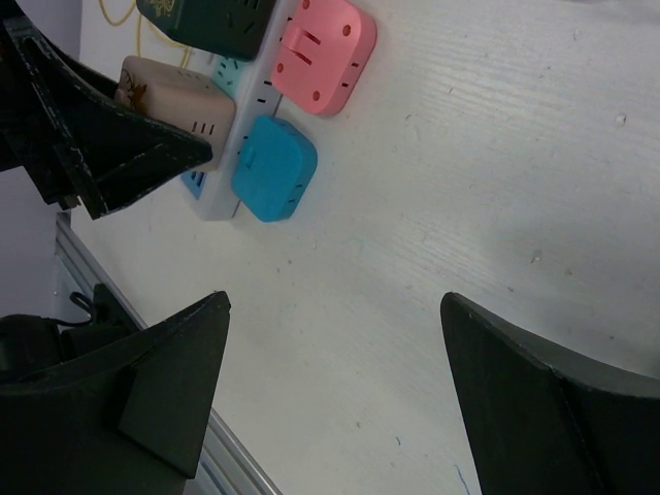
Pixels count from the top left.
> Calling sorted(objects, key=lambda o: o.y) on pixel coordinates with y pointing down, which is first, the long white plastic power strip or the dark green cube adapter?
the dark green cube adapter
> Using column numbers that increase to the right, is the column of the long white plastic power strip the smaller number compared with the pink plastic plug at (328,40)?
yes
> With a horizontal ruler's zero at the left edge of the photo, which has the smaller reading, the pink plastic plug or the long white plastic power strip?
the long white plastic power strip
